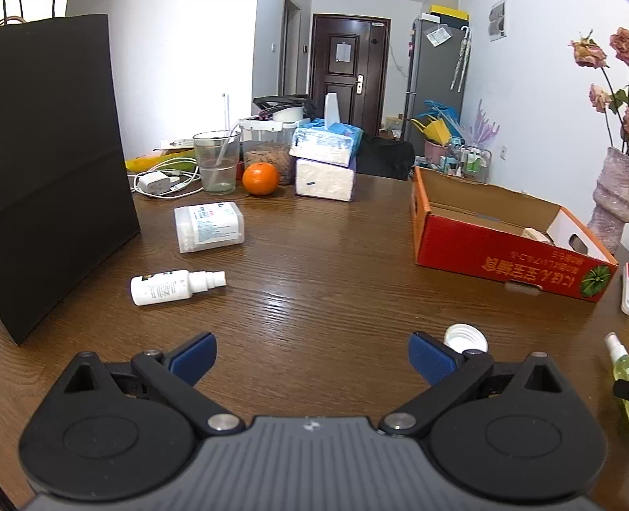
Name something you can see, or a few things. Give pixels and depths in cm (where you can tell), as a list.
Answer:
- matte black paper bag (52, 168)
- ribbed white screw cap (465, 338): 23.7 cm
- white spray bottle (173, 286): 26.4 cm

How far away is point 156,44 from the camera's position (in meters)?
2.19

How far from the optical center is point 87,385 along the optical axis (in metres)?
0.07

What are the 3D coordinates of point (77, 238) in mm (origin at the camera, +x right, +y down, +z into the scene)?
(-277, -21, 273)

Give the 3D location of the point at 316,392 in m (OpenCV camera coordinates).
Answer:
(0.002, 0.101, 0.208)

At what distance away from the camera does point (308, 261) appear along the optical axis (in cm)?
35.5

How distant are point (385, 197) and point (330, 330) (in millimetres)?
358

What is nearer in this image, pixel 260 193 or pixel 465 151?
pixel 260 193

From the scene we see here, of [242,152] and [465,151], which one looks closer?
[242,152]

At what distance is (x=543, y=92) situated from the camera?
1066 mm

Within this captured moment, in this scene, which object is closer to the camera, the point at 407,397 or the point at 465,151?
the point at 407,397

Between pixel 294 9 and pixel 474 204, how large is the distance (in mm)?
4059

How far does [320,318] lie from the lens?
27.6cm

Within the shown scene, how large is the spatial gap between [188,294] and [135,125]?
11.156 feet

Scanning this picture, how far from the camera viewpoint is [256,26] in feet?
6.89

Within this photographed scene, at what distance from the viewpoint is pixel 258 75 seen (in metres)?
2.45

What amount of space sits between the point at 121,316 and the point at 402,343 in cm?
27.0

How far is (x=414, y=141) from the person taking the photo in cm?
280.5
